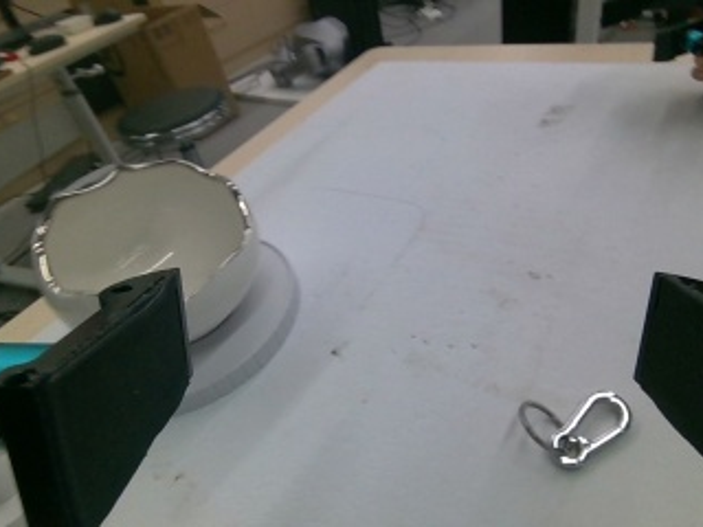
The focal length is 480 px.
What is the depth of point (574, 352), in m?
0.28
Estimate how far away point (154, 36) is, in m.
1.92
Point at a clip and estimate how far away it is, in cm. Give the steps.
Pixel: (570, 446)
Edges: (533, 437), (629, 423)
Span in the image = √((629 - 533)² + (437 - 423)²) = 97 px
Physical span ≈ 4.8 cm
Distance = focal length × physical span / span in the image = 480 × 4.8 / 97 = 23.8 cm
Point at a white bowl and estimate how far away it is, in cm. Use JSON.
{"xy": [159, 216], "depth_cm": 34.9}
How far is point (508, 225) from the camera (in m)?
0.39
